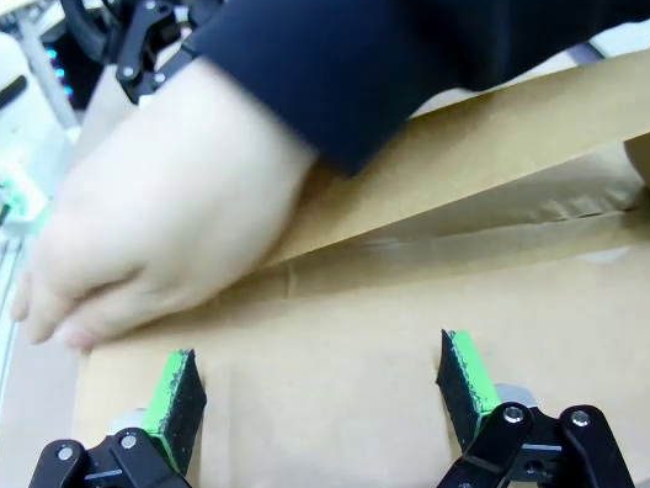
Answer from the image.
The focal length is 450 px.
[request] Give the depth of the point at x=520, y=327 relative to the camera.
[reply] about 6.3 inches
[request] Depth of the point at x=287, y=445 from the viewer?
[reply] about 5.5 inches
[request] What's the distance between the point at x=216, y=312 and the point at x=97, y=104?
[reply] about 16.2 inches
[request] Which sits further from the lens, the point at x=232, y=434 or the point at x=97, y=104?
[reply] the point at x=97, y=104
[request] checking depth order, the point at x=216, y=312 or the point at x=159, y=460 nearer the camera?
[reply] the point at x=159, y=460
[request] Compute the depth of the point at x=143, y=371 in camera coordinates.
[reply] about 6.4 inches
